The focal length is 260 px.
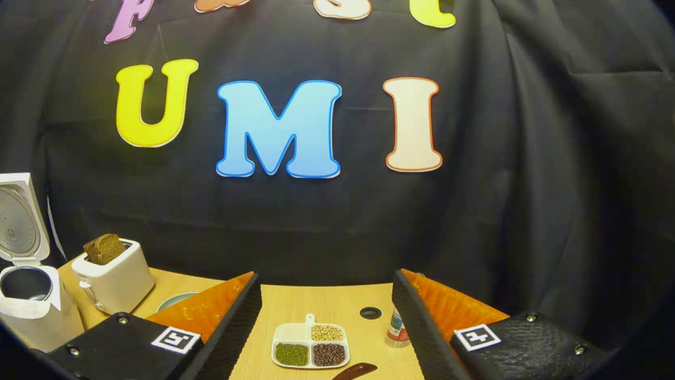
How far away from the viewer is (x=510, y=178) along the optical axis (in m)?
0.647

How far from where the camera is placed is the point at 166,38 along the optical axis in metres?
0.558

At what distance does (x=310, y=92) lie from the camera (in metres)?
0.653

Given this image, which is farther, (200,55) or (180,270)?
(180,270)

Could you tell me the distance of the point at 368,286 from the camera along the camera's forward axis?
0.702 meters

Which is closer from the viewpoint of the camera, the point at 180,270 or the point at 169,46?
the point at 169,46

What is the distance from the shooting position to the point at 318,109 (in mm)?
663

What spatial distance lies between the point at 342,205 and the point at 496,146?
0.500 metres

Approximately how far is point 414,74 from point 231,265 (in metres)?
0.854

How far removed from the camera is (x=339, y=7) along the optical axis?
0.610 metres

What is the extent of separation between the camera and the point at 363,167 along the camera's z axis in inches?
27.55

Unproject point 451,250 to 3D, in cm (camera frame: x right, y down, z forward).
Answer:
(35.0, 21.8, 72.5)

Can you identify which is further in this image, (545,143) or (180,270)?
(180,270)

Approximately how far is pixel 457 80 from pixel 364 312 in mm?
785

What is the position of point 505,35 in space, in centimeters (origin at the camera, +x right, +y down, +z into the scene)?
(59.8, -57.7, 59.6)

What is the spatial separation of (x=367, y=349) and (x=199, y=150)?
28.11 inches

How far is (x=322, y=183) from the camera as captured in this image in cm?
70.1

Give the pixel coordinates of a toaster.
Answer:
(115,281)
